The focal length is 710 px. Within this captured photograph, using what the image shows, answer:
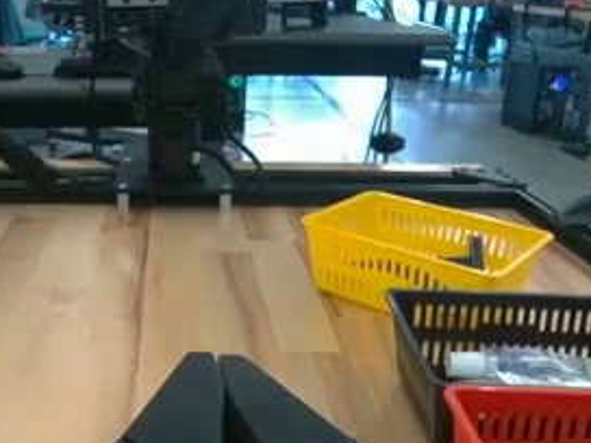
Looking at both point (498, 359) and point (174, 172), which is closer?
point (498, 359)

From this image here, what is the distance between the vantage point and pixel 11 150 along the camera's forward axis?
2.315ft

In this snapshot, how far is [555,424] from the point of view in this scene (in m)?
0.349

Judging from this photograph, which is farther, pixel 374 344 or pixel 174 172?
pixel 174 172

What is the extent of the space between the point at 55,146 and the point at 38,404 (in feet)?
2.355

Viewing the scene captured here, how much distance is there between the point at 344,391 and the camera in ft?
1.416

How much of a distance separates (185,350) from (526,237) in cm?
27.2

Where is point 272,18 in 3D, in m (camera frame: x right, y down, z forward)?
(-0.040, -0.305, 1.096)

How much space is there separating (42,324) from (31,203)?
10.81 inches

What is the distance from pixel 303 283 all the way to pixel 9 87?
0.674 metres

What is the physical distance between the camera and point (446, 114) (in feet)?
17.741

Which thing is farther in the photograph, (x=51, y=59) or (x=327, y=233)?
(x=51, y=59)

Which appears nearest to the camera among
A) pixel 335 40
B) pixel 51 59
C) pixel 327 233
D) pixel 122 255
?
pixel 327 233

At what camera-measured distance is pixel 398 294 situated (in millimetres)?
445

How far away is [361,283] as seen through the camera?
1.773 ft

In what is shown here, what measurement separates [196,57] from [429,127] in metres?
4.537

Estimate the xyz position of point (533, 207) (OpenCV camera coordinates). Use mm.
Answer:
(232, -12, 768)

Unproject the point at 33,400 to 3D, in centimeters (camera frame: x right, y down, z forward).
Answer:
(-15.1, 10.4, 38.6)

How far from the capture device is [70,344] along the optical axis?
1.472 feet

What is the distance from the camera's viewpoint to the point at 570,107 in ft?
15.438

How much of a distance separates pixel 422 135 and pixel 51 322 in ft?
14.758

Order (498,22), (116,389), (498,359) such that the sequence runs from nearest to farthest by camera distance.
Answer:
(116,389) < (498,359) < (498,22)

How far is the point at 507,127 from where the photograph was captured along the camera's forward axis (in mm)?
5142
